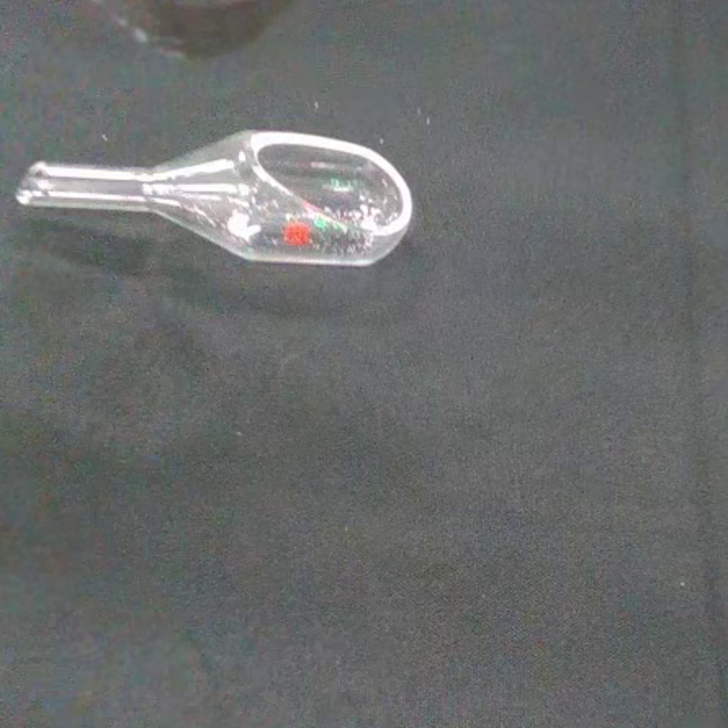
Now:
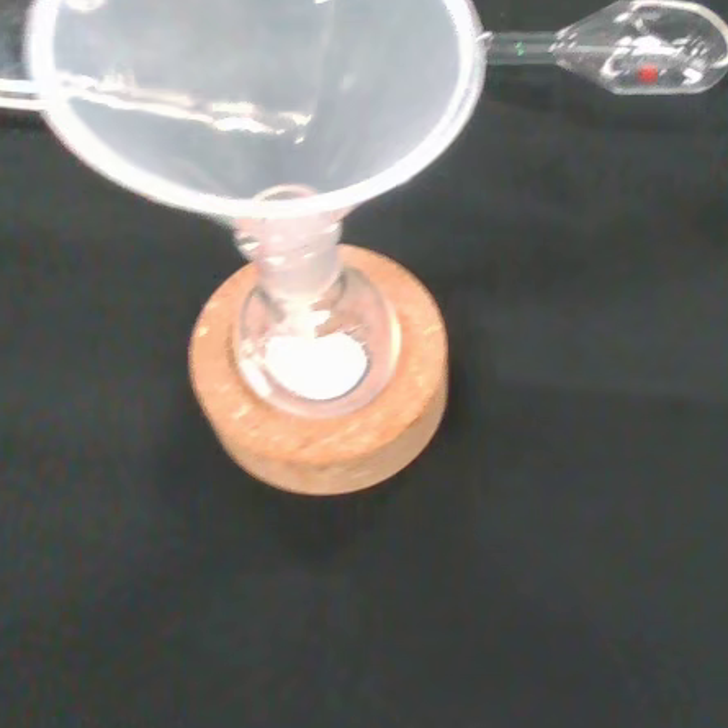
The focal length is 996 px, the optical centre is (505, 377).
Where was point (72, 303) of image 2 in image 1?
out of view
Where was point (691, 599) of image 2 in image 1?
out of view
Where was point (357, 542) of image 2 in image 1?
out of view
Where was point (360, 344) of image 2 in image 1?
out of view
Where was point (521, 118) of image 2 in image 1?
[89, 285]
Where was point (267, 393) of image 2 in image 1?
out of view
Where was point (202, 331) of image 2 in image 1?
out of view
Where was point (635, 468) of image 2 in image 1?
out of view
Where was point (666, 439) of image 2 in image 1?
out of view
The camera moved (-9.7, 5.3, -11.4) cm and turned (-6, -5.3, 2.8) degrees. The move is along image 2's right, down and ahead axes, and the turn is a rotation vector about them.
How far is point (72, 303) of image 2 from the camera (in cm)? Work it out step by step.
Match in image 1: out of view, so can't triangulate
Depth by eye ≈ 34.7 cm
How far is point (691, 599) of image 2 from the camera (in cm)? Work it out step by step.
Match in image 1: out of view, so can't triangulate
Depth by eye ≈ 31.5 cm
